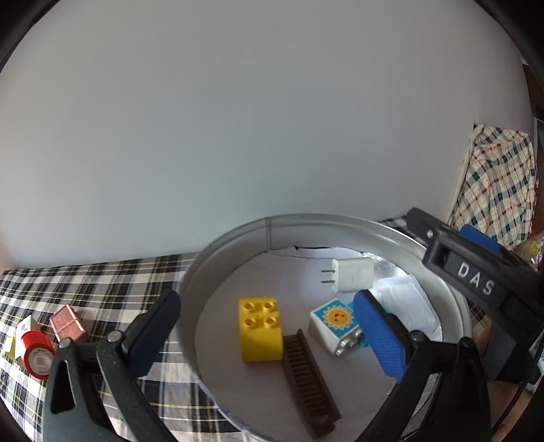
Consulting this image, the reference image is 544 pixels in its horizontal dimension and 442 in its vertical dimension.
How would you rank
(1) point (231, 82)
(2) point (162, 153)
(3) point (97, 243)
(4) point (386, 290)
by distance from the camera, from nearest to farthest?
(4) point (386, 290)
(1) point (231, 82)
(2) point (162, 153)
(3) point (97, 243)

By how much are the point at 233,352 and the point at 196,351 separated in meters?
0.034

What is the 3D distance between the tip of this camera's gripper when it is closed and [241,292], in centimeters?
10.9

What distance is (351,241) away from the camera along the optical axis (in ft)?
0.904

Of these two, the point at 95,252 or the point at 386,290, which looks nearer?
the point at 386,290

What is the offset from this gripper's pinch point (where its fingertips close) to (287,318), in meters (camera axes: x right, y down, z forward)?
(0.023, 0.052, 0.070)

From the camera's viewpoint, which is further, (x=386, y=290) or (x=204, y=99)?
(x=204, y=99)

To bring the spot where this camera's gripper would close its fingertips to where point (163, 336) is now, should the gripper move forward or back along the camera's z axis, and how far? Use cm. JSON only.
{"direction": "back", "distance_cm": 5.4}

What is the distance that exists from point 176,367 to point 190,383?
0.023 metres

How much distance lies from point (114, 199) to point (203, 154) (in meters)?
0.161

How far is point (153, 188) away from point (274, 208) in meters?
0.189

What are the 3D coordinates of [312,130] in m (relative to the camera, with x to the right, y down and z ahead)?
(0.071, -0.153, 0.278)

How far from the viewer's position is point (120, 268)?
27.4 cm

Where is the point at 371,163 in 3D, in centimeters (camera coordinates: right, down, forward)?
(19.1, -12.5, 32.5)

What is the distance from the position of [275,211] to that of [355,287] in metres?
0.170

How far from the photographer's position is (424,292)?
17.9 cm

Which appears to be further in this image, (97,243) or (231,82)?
(97,243)

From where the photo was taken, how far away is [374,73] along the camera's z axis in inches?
9.39

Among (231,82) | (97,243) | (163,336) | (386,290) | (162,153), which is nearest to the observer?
(163,336)

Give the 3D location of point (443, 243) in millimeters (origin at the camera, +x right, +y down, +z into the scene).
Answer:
(85, 5, 72)

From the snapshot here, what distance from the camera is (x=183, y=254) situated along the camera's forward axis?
1.019 feet

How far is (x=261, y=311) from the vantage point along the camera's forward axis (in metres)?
0.161

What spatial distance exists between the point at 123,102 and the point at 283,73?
23.0 cm

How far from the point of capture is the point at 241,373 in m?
0.143

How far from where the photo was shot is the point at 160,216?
0.290 metres

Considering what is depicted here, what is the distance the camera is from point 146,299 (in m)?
0.225

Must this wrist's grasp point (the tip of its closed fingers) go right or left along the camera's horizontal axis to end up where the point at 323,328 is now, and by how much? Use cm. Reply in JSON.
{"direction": "right", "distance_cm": 4.8}
